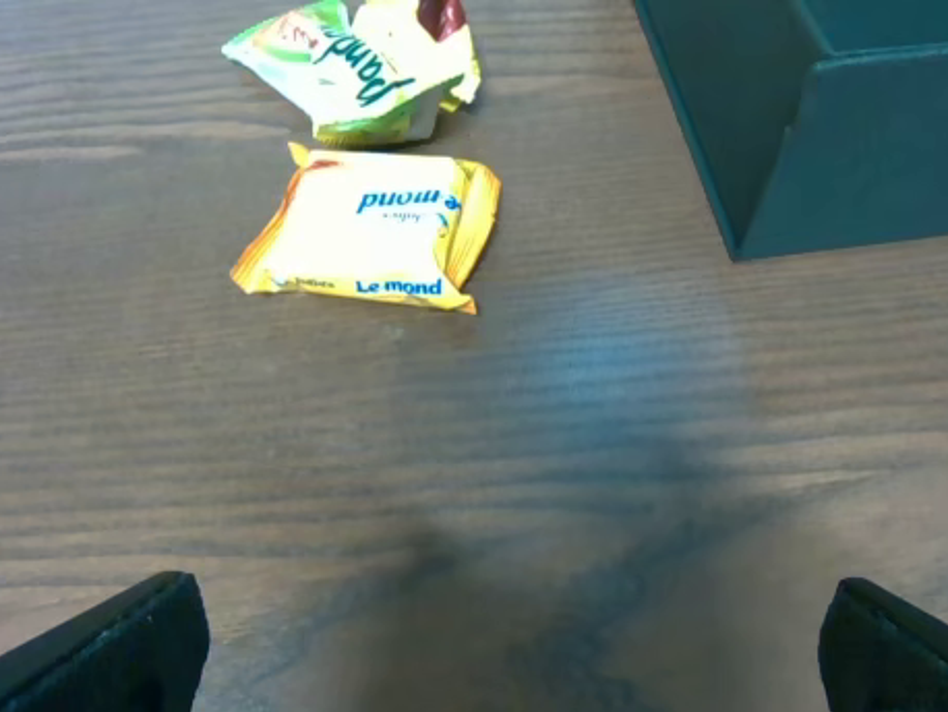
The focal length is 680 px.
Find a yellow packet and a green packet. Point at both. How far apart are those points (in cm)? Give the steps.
Yellow packet: pixel (375, 230), depth ≈ 21.7 cm
Green packet: pixel (367, 85), depth ≈ 23.7 cm
Offset across the image ≈ 5.6 cm
Depth offset = 23.7 − 21.7 = 2.0 cm
Total distance = √(offset across the image² + depth offset²) = √(5.6² + 2.0²) = 5.9 cm
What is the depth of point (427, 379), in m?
0.216
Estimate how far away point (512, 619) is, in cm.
17.8
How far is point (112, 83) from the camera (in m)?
0.299
